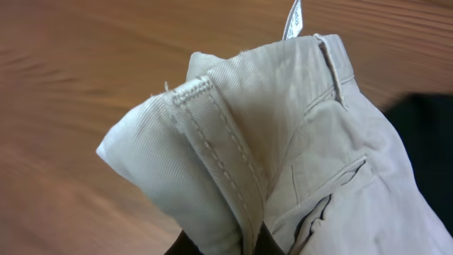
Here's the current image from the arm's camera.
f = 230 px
forward reach from fingertips to the black garment at (420, 115)	16.0cm
hand lateral shift for the black garment at (420, 115)	Right 21.2cm
